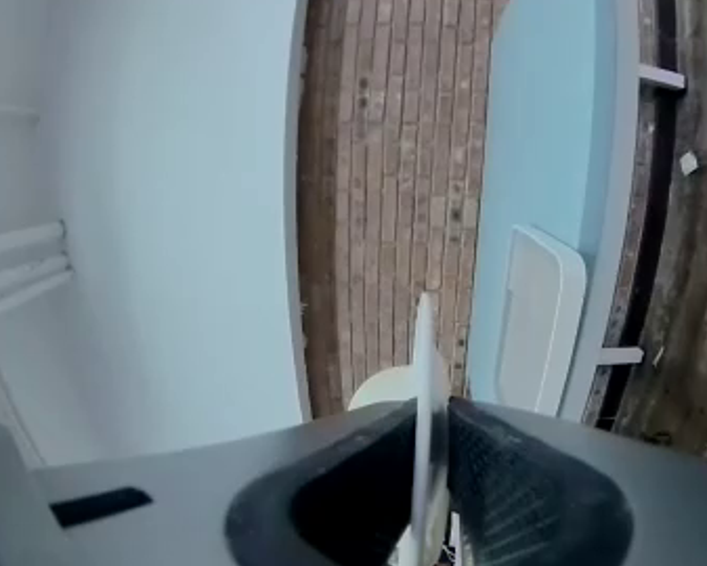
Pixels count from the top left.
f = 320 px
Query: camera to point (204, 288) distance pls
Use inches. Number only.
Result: 50.4
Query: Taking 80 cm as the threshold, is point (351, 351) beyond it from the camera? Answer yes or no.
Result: yes
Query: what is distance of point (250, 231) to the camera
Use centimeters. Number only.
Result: 114.5
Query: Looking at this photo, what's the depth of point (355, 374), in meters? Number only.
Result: 1.385
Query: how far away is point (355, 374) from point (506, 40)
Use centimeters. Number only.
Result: 133.1
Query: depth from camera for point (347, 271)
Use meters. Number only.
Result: 1.241
